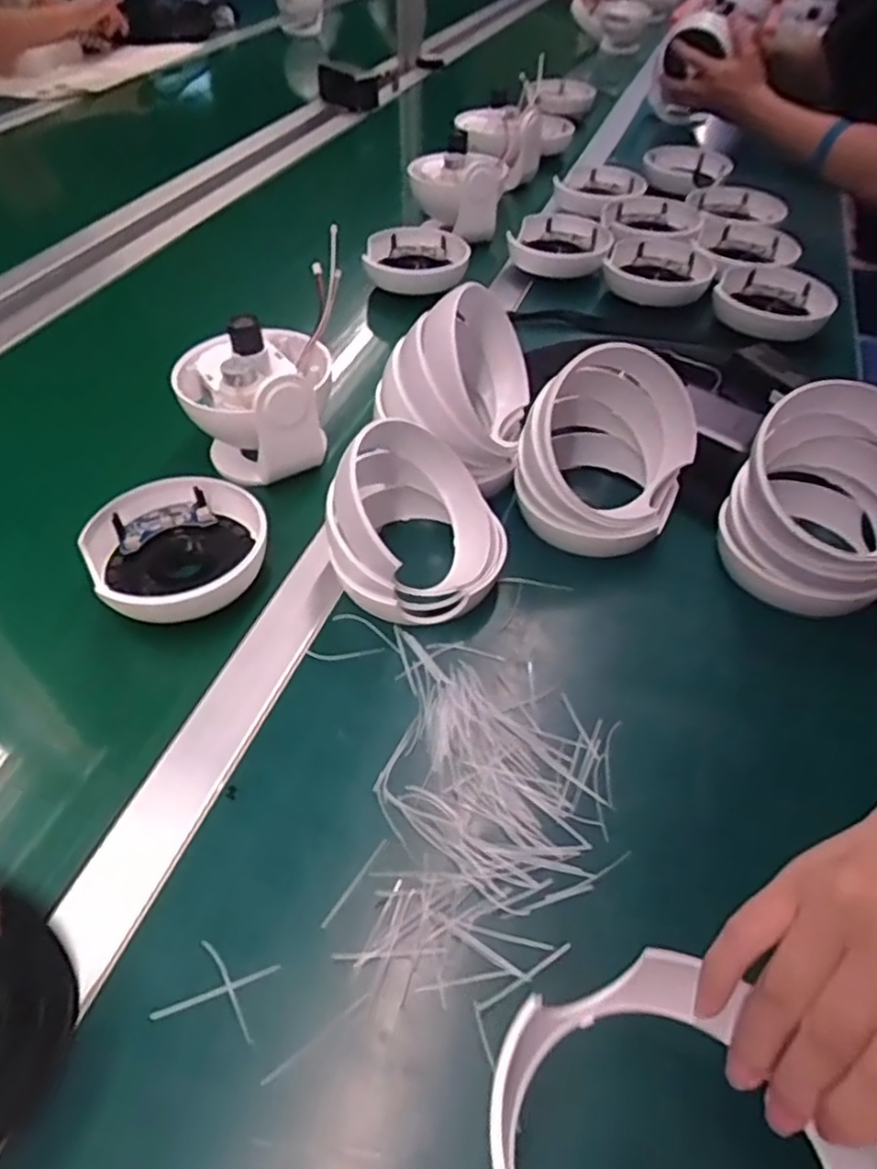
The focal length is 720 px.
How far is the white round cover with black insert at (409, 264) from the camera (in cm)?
77.3
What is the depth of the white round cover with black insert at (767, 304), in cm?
74.1
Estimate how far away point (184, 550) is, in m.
0.459
